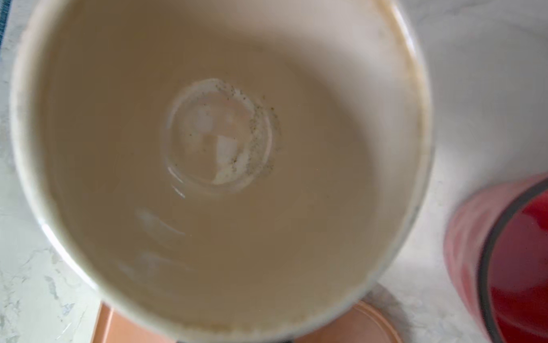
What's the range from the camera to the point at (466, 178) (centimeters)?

approx. 19.0cm

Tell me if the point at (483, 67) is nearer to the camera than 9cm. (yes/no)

no

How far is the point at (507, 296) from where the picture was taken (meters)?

approx. 0.180m

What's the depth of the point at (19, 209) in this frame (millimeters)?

approx. 364mm

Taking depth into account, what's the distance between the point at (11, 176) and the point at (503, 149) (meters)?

approx. 0.594m

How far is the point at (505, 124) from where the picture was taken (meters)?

approx. 0.186m

